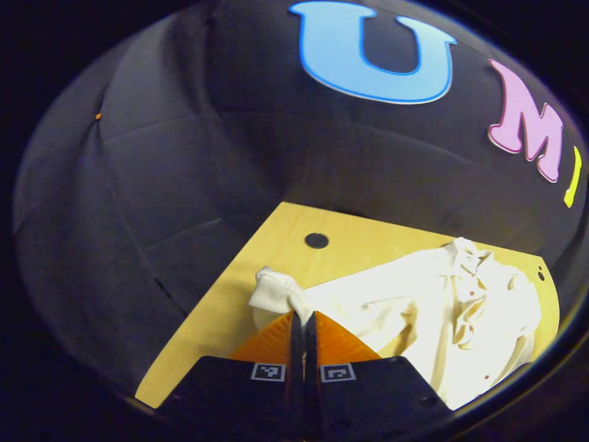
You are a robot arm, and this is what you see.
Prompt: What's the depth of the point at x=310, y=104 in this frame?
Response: Roughly 31 centimeters from the viewpoint.

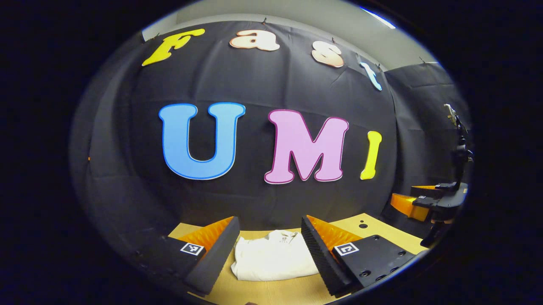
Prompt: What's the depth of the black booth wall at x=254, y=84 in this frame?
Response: Roughly 46 centimeters from the viewpoint.

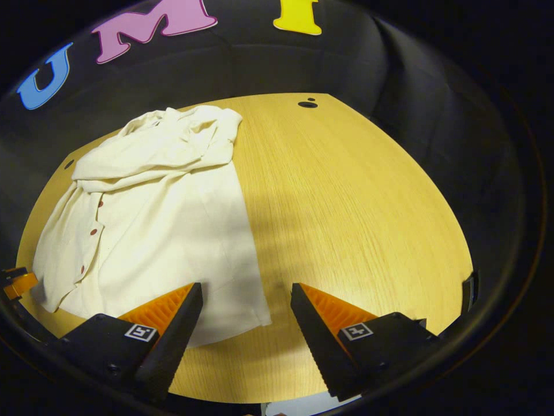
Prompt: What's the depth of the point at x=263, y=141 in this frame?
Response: Roughly 32 centimeters from the viewpoint.

